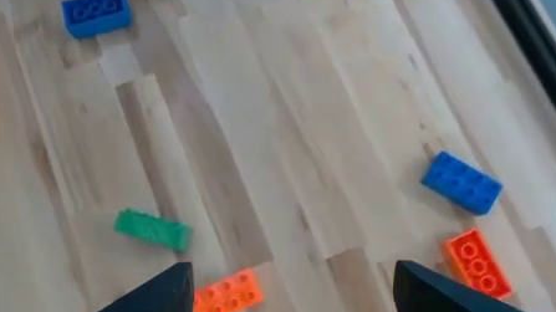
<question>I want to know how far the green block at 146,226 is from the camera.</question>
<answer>Estimated at 37 centimetres.</answer>
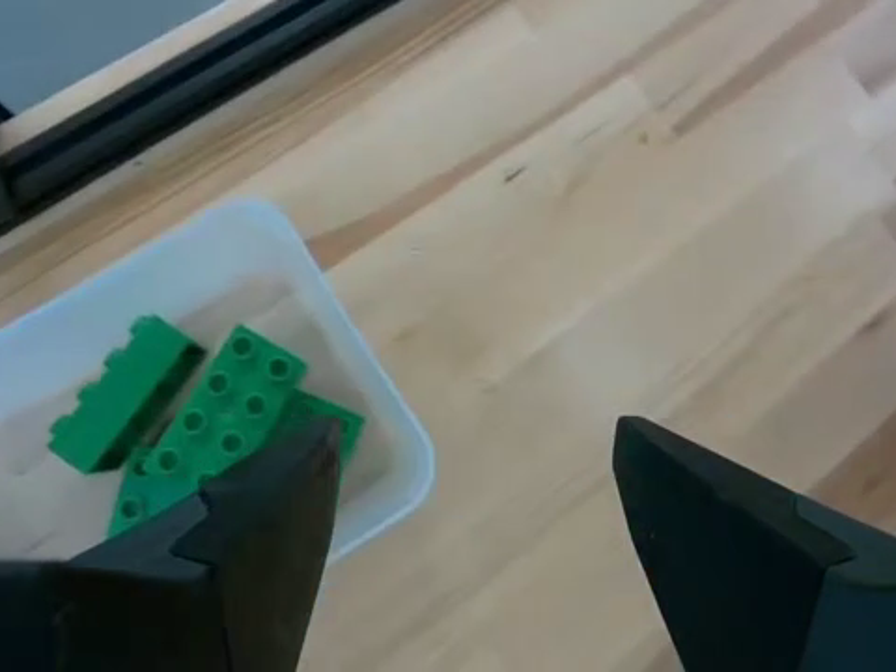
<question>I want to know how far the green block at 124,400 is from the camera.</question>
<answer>Estimated at 23 centimetres.</answer>
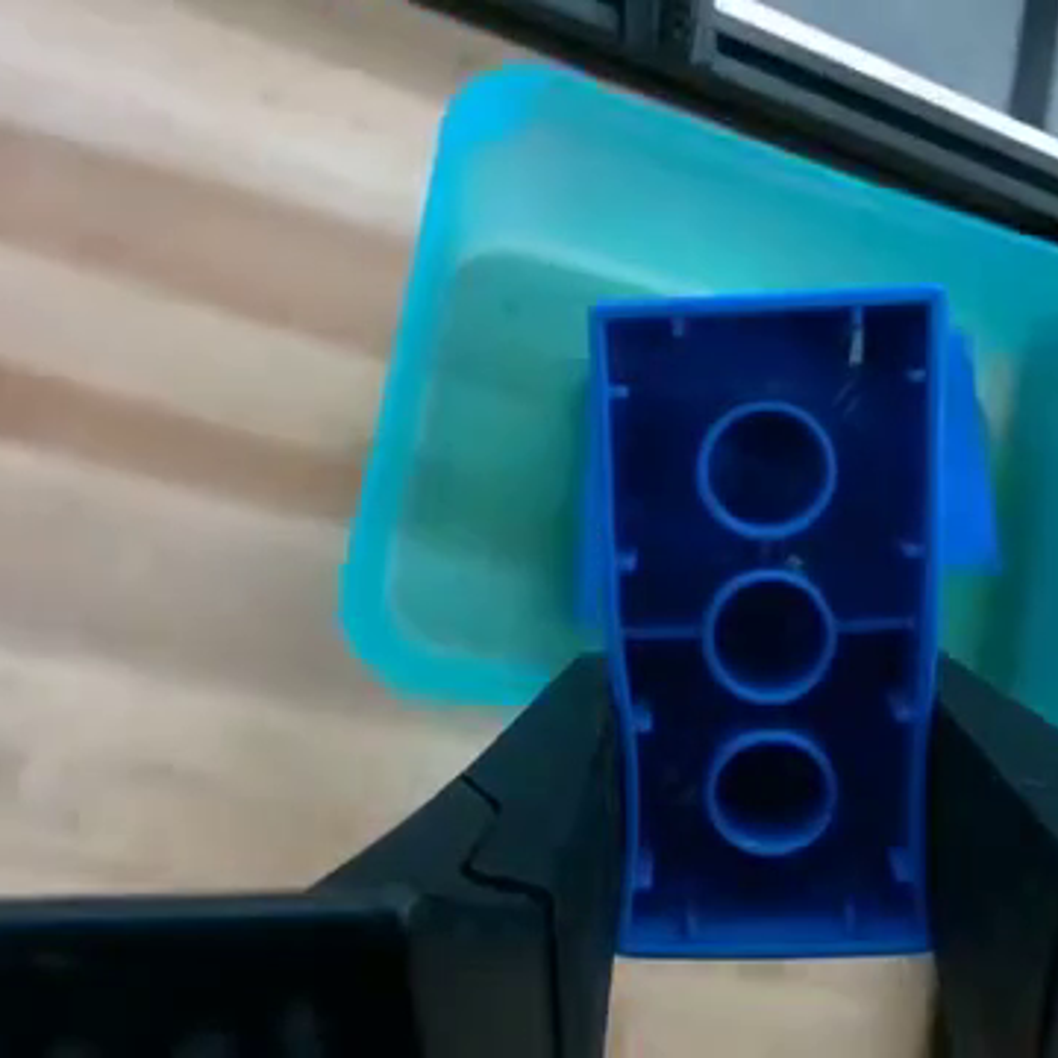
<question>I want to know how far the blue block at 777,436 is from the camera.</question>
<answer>Estimated at 9 centimetres.</answer>
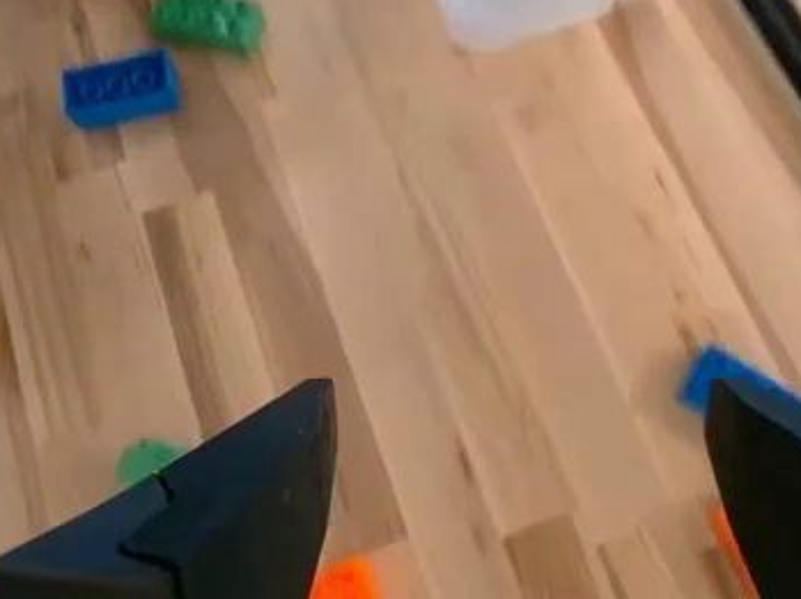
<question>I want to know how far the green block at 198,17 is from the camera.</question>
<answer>Estimated at 47 centimetres.</answer>
